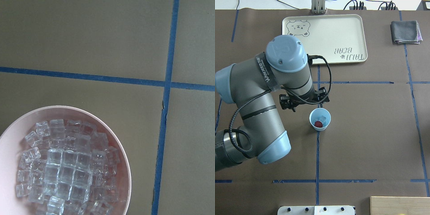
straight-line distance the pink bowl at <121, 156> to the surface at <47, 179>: 12.5 centimeters
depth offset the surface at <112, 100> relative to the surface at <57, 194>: 5.6 centimeters
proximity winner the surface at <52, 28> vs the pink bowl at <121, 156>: the pink bowl at <121, 156>
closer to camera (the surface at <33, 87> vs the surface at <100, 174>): the surface at <100, 174>
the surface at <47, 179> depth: 32.6 centimeters
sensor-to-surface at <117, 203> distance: 30.7 centimeters
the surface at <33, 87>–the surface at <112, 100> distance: 15.6 centimeters
